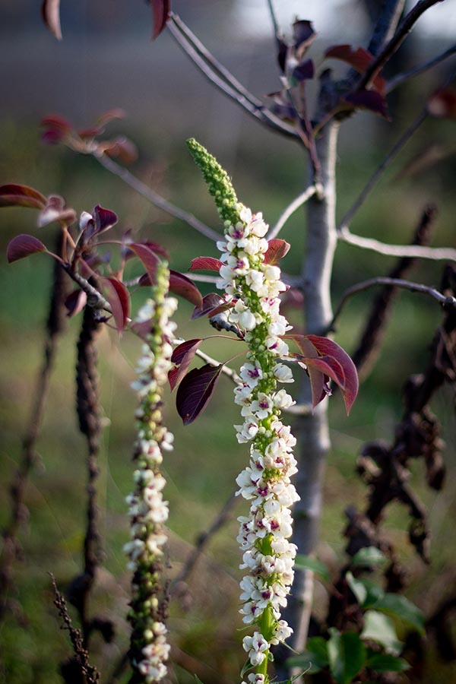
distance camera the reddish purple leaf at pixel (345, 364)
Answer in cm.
68.0 centimeters
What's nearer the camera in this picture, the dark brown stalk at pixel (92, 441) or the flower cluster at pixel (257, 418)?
the flower cluster
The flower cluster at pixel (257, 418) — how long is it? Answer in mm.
380 millimeters
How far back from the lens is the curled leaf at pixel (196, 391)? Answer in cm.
69.3 centimeters
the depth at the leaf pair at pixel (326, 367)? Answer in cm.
65.2 centimeters
